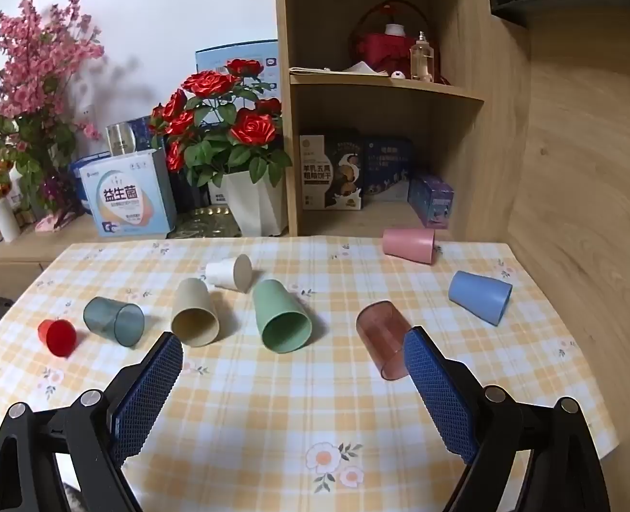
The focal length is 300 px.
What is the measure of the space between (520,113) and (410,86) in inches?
10.80

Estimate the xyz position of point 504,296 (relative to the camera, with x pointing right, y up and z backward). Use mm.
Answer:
(302, -63, -402)

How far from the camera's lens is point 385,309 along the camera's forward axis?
394 mm

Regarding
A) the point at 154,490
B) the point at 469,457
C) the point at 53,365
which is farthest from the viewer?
the point at 53,365

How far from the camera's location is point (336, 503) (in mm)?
227

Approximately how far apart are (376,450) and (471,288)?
0.301m

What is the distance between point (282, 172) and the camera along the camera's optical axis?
1.965ft

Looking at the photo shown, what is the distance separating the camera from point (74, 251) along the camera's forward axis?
0.648 m

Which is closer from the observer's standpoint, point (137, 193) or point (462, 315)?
point (462, 315)

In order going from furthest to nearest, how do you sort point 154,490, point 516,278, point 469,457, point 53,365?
point 516,278 → point 53,365 → point 154,490 → point 469,457

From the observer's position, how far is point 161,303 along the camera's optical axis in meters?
0.486

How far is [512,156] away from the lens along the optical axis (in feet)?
1.807

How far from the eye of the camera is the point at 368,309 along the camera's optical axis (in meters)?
0.402

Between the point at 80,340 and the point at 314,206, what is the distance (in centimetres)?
68.9

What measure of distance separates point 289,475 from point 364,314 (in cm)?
23.0

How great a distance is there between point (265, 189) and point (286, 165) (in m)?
0.093

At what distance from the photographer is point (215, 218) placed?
0.839 metres

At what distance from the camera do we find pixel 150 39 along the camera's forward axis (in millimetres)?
691

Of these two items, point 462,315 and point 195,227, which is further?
point 195,227

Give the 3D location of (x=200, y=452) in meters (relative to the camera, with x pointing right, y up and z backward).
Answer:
(-0.126, -0.226, -0.268)

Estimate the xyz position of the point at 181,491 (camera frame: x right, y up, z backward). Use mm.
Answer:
(-137, -256, -222)

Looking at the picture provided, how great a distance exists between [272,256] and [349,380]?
33.0 cm

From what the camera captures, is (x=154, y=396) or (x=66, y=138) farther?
(x=66, y=138)
